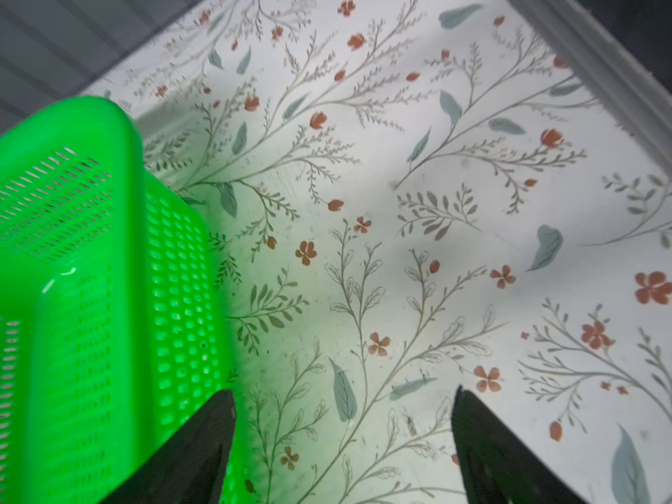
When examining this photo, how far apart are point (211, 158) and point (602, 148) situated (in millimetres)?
292

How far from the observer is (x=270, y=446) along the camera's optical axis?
18.2 cm

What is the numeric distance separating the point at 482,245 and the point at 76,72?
53.2 cm

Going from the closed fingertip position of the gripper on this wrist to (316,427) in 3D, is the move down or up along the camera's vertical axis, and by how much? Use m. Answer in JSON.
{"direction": "down", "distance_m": 0.052}

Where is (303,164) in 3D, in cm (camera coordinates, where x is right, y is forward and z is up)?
(-2.6, 22.8, 6.6)

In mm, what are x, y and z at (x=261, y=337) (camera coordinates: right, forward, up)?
(-53, 203, -56)

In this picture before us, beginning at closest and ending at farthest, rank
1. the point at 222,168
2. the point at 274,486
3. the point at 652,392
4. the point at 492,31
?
1. the point at 652,392
2. the point at 274,486
3. the point at 492,31
4. the point at 222,168

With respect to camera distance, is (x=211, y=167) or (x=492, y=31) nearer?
(x=492, y=31)

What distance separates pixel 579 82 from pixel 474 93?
2.45 inches

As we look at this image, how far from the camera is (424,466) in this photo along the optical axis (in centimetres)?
15.5

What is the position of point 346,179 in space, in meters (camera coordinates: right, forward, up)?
(0.008, 0.213, 0.051)

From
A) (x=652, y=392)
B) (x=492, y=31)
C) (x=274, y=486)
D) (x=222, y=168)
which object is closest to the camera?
(x=652, y=392)

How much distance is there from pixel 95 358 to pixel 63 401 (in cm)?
4.3

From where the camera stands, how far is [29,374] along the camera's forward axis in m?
0.266

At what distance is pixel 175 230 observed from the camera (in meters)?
0.195

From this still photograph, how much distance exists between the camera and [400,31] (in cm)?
22.7

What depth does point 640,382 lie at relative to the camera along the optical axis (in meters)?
0.135

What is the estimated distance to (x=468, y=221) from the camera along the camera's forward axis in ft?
0.583

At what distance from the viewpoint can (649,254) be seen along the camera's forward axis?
14.4 centimetres

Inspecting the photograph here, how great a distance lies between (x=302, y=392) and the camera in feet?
0.604

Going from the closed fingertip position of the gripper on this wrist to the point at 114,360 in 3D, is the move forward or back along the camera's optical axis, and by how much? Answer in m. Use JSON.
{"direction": "forward", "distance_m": 0.021}

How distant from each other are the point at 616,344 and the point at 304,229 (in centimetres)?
19.2

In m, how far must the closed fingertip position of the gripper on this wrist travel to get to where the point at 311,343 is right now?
0.097

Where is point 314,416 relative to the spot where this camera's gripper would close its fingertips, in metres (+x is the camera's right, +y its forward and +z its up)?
(-0.015, 0.083, -0.047)

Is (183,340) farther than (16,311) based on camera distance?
No

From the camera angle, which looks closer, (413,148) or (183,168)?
(413,148)

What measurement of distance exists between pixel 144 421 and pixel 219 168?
0.199m
